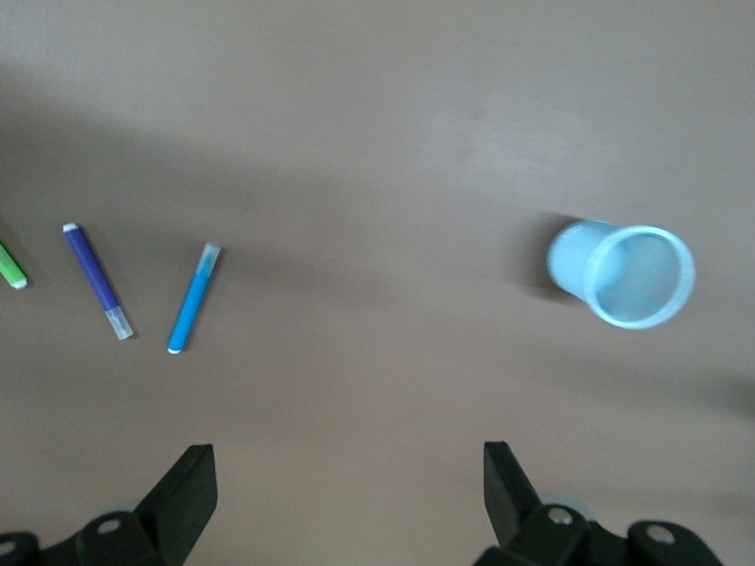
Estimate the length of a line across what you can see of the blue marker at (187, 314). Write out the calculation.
Actual size ≈ 13.1 cm
Edge pixels: (173, 353), (213, 244)
Size in the image = sqrt((213 - 173)^2 + (353 - 244)^2) = 116 px
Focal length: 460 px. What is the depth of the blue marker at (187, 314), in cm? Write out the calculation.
Distance from the camera = focal length * actual size / size in the image = 460 * 13.1 / 116 = 51.9 cm
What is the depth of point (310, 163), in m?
0.456
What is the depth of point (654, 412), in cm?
52.7
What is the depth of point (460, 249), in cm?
47.9
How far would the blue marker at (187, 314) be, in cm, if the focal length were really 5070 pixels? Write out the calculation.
Distance from the camera = focal length * actual size / size in the image = 5070 * 13.1 / 116 = 572.6 cm
